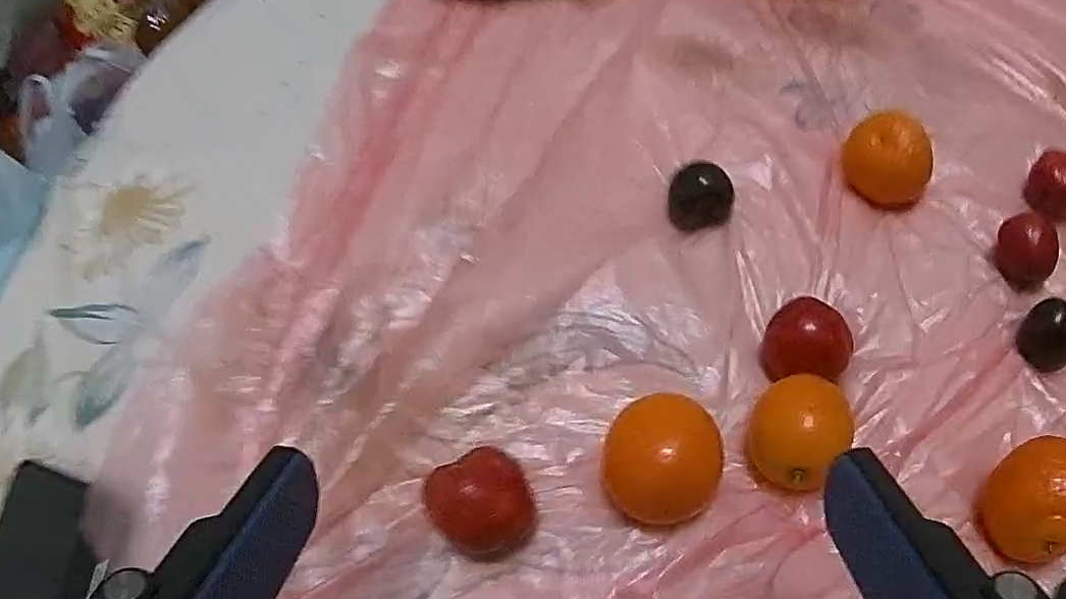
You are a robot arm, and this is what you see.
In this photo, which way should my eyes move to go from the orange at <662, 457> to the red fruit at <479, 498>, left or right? Left.
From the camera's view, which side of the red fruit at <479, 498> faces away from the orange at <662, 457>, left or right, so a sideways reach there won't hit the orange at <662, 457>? Left.
